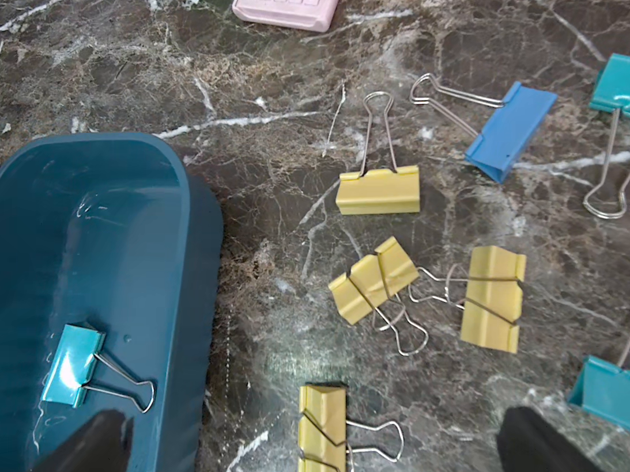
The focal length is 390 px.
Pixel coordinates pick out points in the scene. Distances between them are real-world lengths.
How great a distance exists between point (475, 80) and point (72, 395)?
34.2 centimetres

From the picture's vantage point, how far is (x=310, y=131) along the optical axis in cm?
27.4

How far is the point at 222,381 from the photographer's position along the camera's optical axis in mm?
263

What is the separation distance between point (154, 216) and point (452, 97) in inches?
9.01

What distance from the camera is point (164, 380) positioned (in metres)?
0.198

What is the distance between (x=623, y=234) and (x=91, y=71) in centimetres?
41.8

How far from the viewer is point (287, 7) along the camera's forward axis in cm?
27.7

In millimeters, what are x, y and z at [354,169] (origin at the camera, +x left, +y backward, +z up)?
(-26, -261, 43)

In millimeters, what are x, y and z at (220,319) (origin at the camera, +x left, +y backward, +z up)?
(66, -270, -53)

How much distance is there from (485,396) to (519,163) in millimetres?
128

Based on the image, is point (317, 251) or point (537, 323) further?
point (317, 251)

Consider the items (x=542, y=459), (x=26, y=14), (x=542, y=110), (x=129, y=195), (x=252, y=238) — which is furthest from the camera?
(x=26, y=14)

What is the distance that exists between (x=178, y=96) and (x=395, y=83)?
175 mm

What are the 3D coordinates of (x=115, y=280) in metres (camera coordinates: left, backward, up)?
(0.152, -0.295, -0.031)

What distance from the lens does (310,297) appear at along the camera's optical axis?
10.07 inches

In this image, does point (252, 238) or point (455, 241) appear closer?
point (455, 241)

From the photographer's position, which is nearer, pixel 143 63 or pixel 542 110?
pixel 542 110

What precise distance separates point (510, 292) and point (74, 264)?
1.020ft

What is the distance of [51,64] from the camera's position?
0.359 meters

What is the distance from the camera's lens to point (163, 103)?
314mm

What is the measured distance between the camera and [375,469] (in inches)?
9.06

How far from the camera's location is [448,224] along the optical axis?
24.0cm

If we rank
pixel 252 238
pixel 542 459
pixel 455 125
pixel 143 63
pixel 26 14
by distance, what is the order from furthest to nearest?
pixel 26 14 → pixel 143 63 → pixel 252 238 → pixel 455 125 → pixel 542 459
